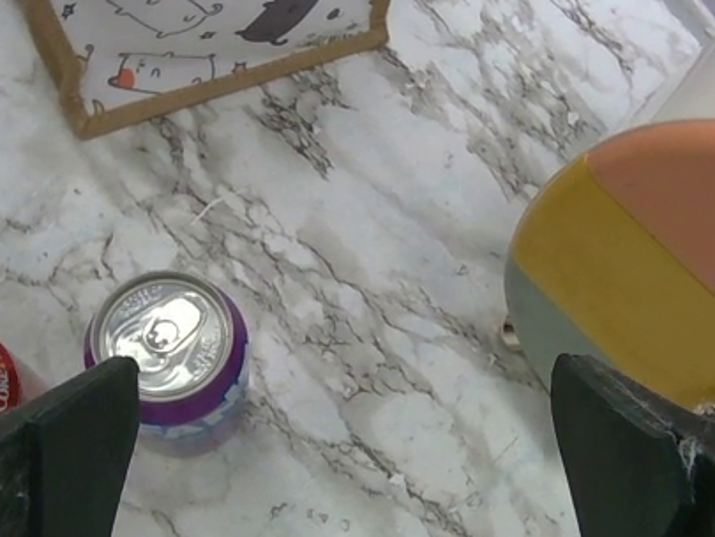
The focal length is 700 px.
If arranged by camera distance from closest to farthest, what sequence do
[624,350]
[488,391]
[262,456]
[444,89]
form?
1. [624,350]
2. [262,456]
3. [488,391]
4. [444,89]

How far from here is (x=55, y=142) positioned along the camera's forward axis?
1.393 feet

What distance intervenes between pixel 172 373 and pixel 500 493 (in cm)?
20.5

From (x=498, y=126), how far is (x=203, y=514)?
310 millimetres

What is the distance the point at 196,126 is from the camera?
1.453 ft

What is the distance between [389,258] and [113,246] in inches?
6.36

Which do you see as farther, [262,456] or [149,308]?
[262,456]

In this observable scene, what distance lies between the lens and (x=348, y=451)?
37.7 cm

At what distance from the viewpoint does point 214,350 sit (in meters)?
0.275

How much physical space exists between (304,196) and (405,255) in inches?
2.84

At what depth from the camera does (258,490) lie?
36.3cm

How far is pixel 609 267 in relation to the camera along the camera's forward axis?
27.9 centimetres

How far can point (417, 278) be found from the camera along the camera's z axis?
424mm

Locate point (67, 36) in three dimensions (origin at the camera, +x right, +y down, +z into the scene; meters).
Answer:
(-0.151, -0.121, 0.366)

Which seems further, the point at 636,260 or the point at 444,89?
the point at 444,89

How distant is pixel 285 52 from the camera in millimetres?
458

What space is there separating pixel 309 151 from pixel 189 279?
0.186m

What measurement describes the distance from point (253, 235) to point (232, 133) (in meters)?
0.073

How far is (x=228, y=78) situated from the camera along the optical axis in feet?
1.496

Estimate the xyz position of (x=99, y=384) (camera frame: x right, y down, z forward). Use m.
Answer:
(-0.047, 0.021, 0.128)

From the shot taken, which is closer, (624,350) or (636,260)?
(636,260)

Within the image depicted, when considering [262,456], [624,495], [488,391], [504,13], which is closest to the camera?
[624,495]

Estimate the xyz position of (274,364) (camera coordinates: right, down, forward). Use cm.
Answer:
(-4.6, 5.4, 39.0)
